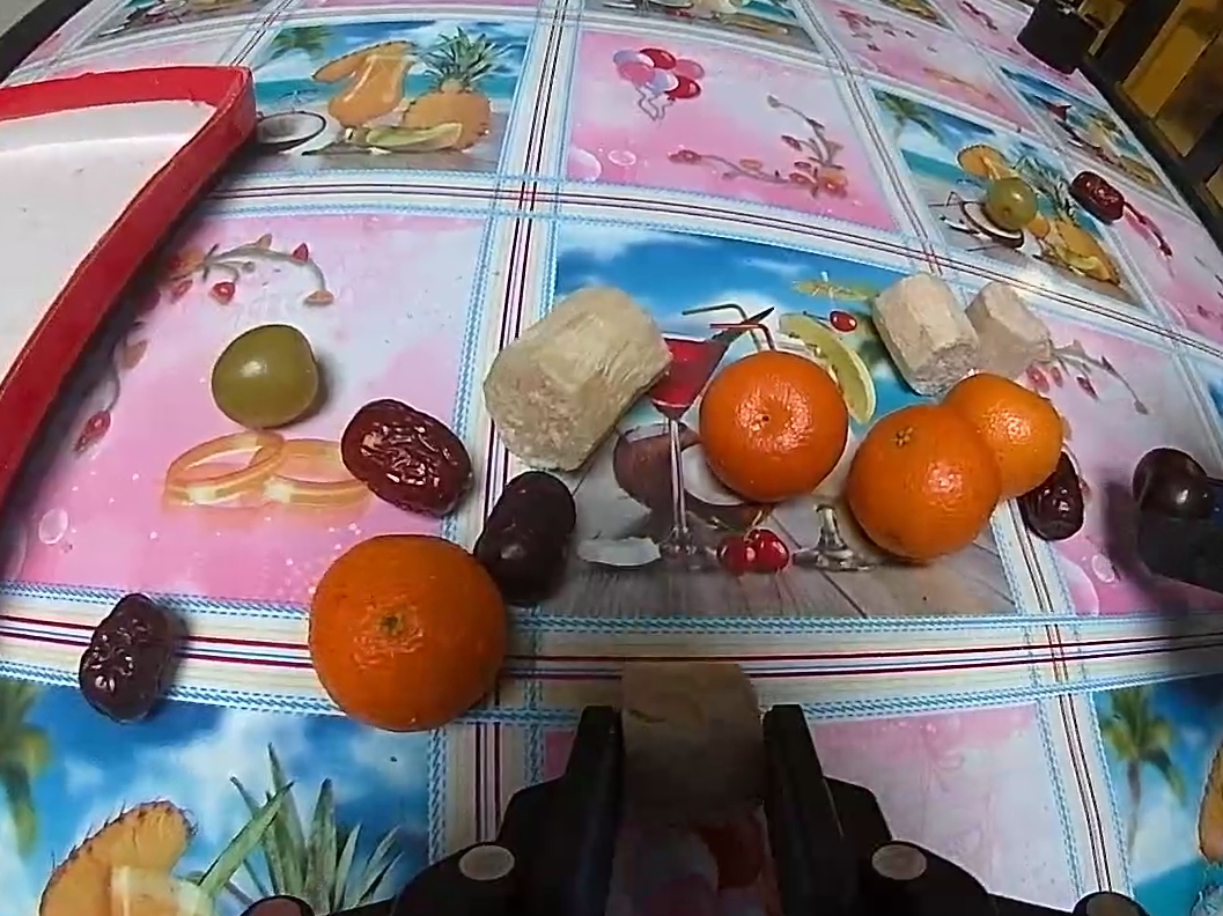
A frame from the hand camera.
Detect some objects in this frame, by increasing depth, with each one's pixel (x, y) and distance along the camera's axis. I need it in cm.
- green leaf: [215, 878], 10.4 cm
- dark red dried date: [124, 669], 10.5 cm
- green leaf: [322, 840], 11.4 cm
- dark red dried date: [523, 544], 13.7 cm
- green grape: [269, 376], 13.7 cm
- dark red dried date: [405, 456], 13.9 cm
- dark red dried date: [1054, 510], 18.4 cm
- green grape: [1009, 202], 25.7 cm
- dark red dried date: [1095, 193], 30.0 cm

